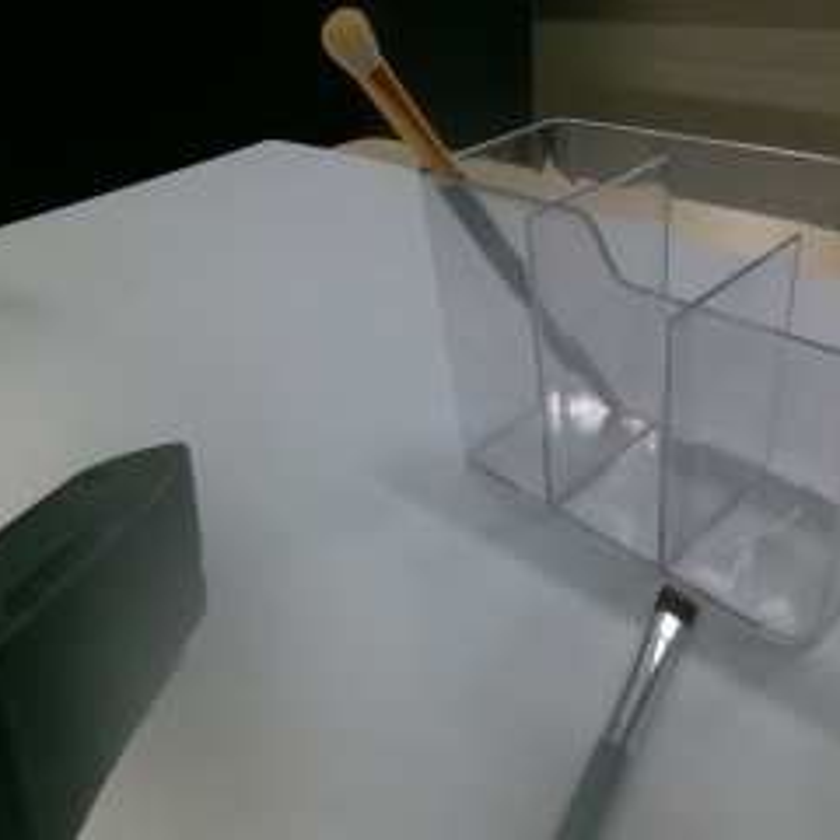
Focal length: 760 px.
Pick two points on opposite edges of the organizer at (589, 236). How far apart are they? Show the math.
True size ~ 11.3 cm
Opposite edges: (644, 557), (713, 143)
Size in pixels = sqrt((713 - 644)**2 + (557 - 143)**2) = 420 px
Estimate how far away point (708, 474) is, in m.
0.176
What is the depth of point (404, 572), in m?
0.220
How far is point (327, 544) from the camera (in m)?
0.232
